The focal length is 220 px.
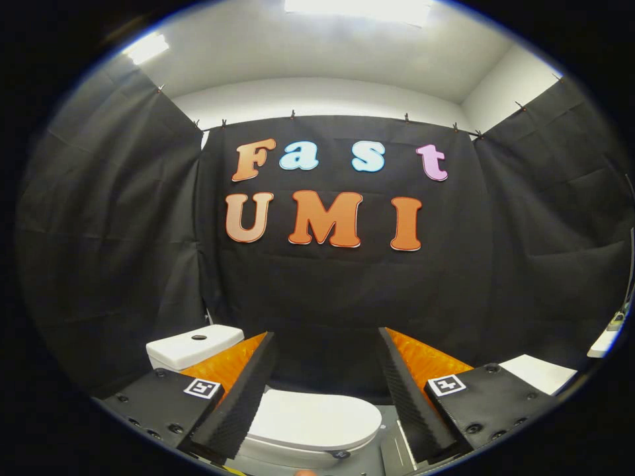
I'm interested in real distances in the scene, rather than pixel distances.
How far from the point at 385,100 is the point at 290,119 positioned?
2.762 feet

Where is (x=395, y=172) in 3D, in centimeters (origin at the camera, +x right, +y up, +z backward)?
(42.9, 42.3, -111.1)

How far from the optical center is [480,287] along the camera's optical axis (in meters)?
0.937

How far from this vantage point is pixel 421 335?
0.964 m

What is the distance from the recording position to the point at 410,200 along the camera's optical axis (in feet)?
3.521

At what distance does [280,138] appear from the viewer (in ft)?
4.148

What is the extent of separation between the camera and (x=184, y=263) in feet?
3.964

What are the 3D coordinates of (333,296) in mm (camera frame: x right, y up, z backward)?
(78, -345, -1076)

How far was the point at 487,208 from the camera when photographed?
39.20 inches

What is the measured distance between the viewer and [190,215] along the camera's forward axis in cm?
127.1

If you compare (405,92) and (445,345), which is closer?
(445,345)

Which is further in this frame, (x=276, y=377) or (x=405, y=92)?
(x=405, y=92)

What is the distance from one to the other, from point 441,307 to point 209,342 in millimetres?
1095

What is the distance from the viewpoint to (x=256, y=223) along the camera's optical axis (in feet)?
3.912

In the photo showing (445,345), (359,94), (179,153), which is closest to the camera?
(445,345)

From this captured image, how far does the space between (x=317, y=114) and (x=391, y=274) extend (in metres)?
1.357

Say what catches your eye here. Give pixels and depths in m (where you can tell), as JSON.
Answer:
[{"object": "white toilet", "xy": [309, 430]}, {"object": "white ceiling", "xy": [329, 59]}, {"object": "white tank", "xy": [194, 346], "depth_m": 0.512}, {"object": "pale grey floor", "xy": [371, 456]}]

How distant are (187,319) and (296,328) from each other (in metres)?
0.729
